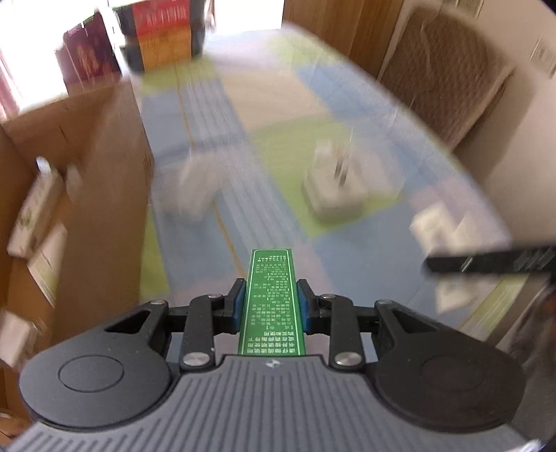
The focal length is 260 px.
If I'm looking through this camera, how far away is pixel x=262, y=402?
(a) 4.6 centimetres
(b) 18.1 centimetres
(c) 9.1 centimetres
(d) 2.3 centimetres
Answer:
a
Compare the depth of pixel x=431, y=98 and pixel x=404, y=262. Which is farther?
(a) pixel x=431, y=98
(b) pixel x=404, y=262
Answer:
a
camera distance: pixel x=274, y=24 less than pixel x=264, y=109?
(a) Yes
(b) No
Answer:
b
Estimate how far from the lens pixel x=392, y=163 is.
(a) 33.9 centimetres
(b) 58.1 centimetres
Answer:
a
